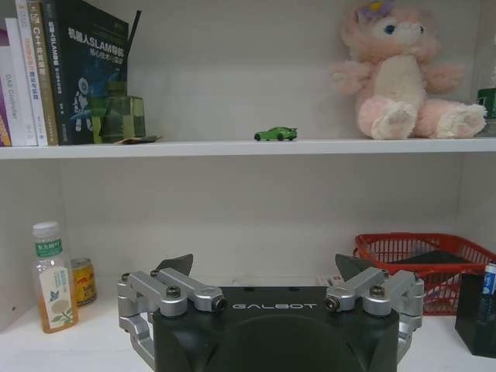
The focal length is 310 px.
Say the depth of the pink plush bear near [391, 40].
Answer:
555 millimetres
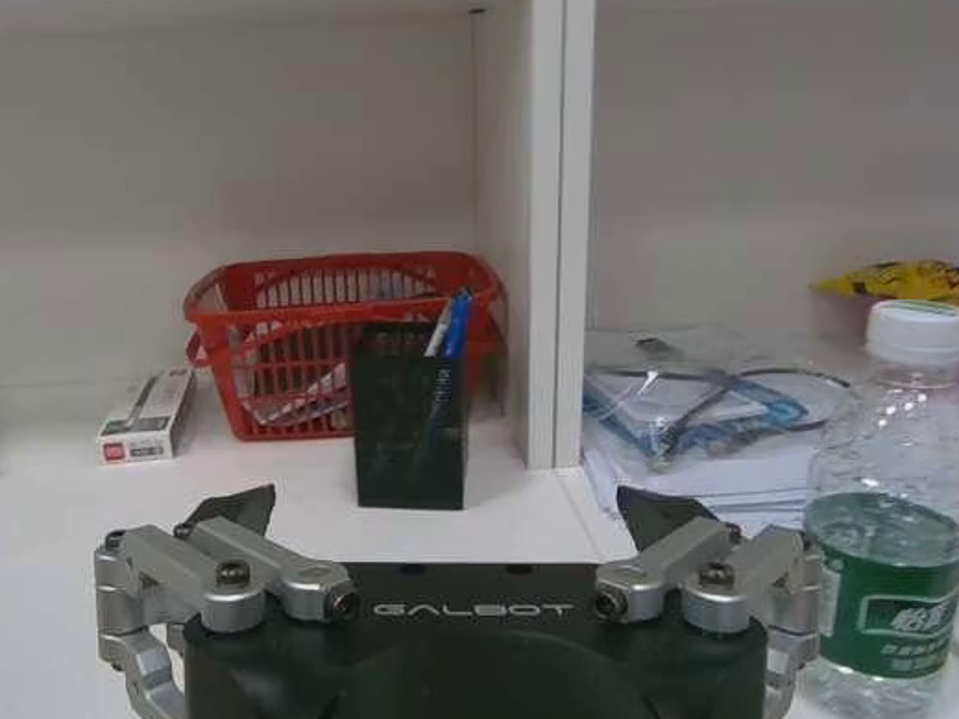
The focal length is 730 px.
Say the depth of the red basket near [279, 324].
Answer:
534 millimetres
